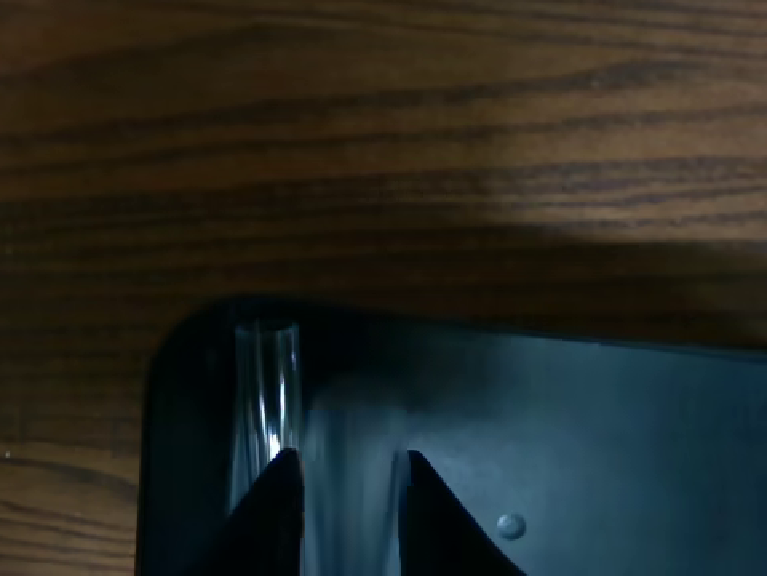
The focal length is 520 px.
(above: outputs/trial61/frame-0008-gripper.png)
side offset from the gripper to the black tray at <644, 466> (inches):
right 3.3
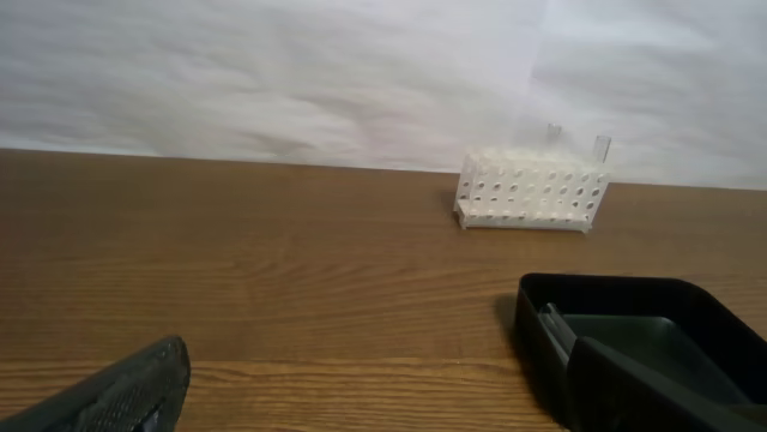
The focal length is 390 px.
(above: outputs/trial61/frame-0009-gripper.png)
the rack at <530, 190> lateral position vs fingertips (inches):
right 7.2
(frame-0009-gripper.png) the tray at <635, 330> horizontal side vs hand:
right
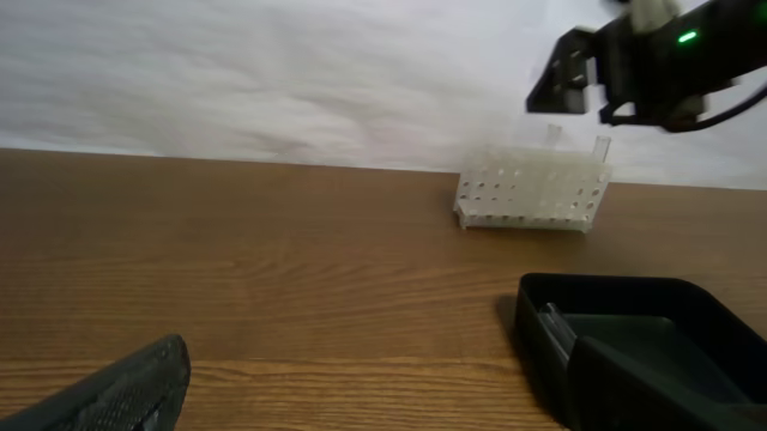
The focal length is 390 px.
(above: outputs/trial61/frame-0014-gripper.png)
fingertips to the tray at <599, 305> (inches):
13.9
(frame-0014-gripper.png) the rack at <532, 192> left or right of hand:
right
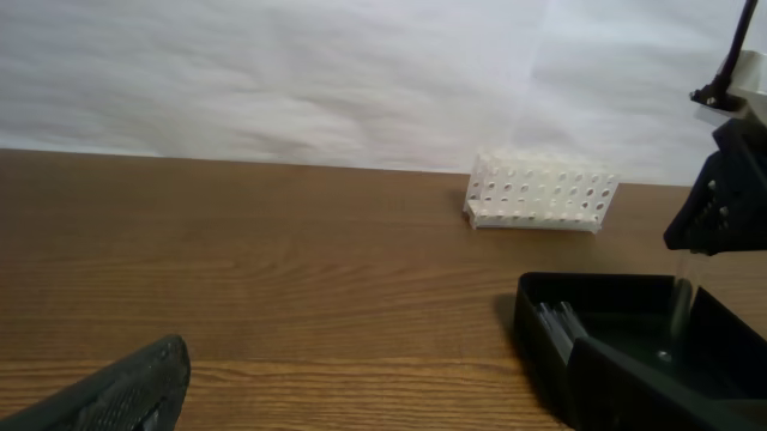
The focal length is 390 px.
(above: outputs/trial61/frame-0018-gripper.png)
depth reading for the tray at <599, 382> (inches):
3.2
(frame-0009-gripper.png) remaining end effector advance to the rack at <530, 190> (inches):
15.1
